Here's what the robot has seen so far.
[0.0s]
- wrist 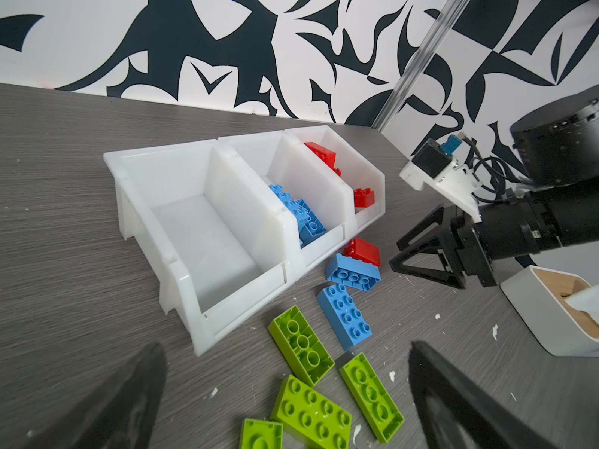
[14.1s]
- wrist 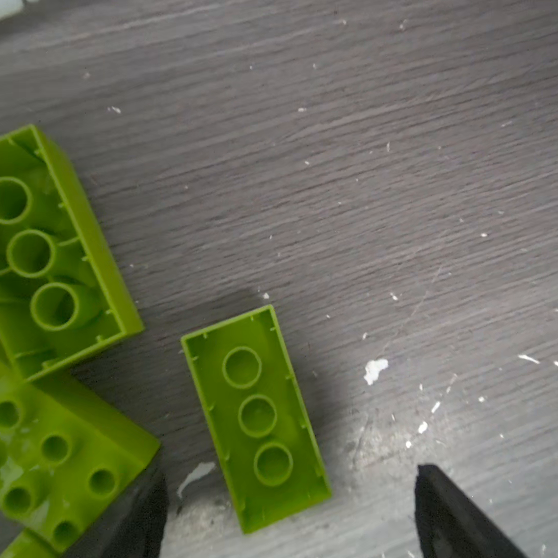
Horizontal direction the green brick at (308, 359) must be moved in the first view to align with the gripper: left.
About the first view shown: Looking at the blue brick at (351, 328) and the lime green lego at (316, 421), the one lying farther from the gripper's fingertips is the blue brick.
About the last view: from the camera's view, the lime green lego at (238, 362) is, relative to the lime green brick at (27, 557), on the right.
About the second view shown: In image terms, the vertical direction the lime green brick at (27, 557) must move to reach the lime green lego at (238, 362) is up.
